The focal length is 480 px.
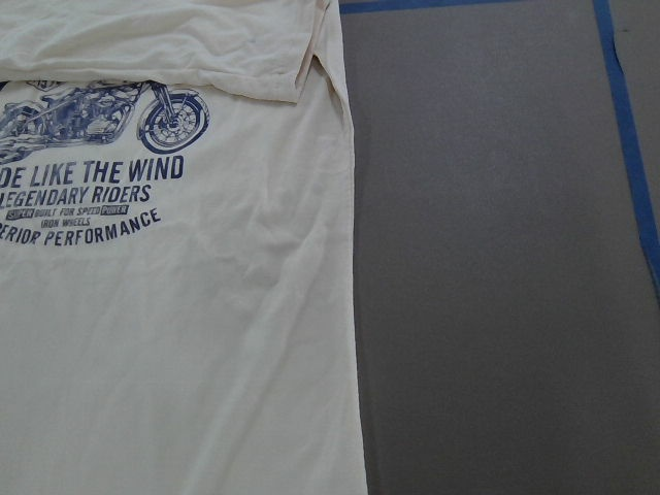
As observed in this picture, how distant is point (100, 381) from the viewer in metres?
0.270

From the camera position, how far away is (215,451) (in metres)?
0.248

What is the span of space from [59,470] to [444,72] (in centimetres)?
33.2

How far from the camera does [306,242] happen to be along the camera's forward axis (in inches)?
11.30

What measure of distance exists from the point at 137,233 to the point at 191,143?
70 millimetres

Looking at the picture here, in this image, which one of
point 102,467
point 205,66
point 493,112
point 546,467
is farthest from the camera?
point 205,66

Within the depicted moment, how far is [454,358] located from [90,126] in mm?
291

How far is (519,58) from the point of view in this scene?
0.318 meters

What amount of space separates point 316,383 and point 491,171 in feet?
0.532

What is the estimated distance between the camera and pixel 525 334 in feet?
0.826

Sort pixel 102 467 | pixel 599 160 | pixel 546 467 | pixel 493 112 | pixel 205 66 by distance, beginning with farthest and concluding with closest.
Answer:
pixel 205 66 > pixel 493 112 > pixel 599 160 > pixel 102 467 > pixel 546 467

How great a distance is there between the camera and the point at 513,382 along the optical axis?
0.800 feet

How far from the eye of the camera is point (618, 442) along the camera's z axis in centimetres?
22.8

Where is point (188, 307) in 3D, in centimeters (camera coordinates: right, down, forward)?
(-8.4, 3.6, 28.0)

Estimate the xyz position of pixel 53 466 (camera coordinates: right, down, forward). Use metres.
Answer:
(-0.150, 0.119, 0.255)

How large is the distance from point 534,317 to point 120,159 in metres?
0.280

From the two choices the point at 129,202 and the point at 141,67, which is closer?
the point at 129,202

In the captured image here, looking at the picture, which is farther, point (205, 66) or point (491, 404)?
point (205, 66)

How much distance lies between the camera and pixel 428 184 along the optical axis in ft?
0.958

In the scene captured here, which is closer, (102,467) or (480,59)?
(102,467)

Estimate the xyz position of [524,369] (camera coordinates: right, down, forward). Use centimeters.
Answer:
(9.9, 6.4, 24.5)

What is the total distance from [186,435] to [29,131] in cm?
24.7

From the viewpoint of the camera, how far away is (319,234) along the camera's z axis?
28.8 cm
